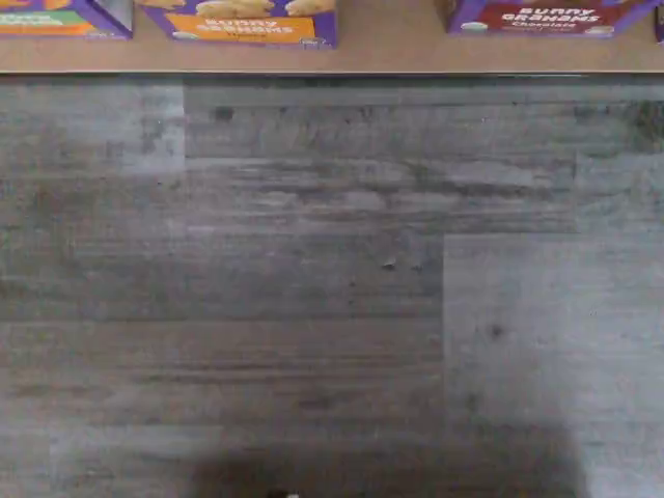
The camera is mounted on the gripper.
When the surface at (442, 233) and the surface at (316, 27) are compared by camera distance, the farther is the surface at (442, 233).
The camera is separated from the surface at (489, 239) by 23.9 inches.
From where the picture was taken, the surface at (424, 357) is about 24.1 inches away.
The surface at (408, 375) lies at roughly 24.2 inches from the camera.
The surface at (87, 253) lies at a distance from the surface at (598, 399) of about 20.3 inches.
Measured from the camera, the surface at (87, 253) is 24.0 inches away.
